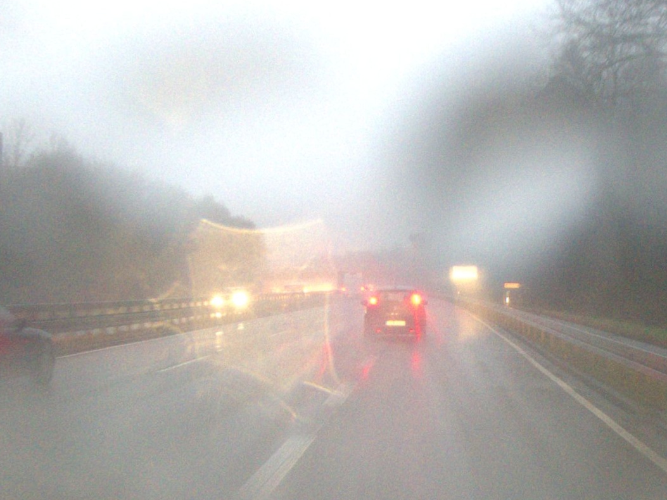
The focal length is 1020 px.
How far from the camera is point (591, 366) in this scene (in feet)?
58.4

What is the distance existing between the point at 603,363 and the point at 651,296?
2700 cm

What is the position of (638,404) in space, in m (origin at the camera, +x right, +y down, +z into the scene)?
(3.80, 1.85, 12.44)

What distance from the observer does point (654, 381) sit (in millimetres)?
12728

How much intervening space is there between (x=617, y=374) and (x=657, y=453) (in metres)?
7.08

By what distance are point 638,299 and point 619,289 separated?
5281mm

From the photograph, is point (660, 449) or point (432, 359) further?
point (432, 359)

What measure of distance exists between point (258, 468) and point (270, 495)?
1024 millimetres

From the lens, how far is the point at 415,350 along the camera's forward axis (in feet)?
84.8

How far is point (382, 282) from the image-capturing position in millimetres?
26114

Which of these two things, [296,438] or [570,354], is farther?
[570,354]

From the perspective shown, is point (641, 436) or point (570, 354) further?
point (570, 354)

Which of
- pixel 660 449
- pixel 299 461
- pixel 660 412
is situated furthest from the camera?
pixel 660 412

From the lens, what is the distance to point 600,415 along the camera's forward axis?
12128mm

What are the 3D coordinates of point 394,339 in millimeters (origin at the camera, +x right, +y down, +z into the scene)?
(1564, 2182, 26018)

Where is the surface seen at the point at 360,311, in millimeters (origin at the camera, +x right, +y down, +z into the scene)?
(700, 1481, 26169)

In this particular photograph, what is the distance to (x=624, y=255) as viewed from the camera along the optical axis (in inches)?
1930

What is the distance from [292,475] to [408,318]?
1793 cm

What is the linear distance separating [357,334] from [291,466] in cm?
1756

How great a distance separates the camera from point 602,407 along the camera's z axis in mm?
12759

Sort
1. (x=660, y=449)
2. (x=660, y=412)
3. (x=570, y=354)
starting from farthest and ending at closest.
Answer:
(x=570, y=354), (x=660, y=412), (x=660, y=449)

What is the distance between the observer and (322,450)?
9488mm

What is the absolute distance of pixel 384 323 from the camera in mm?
26056
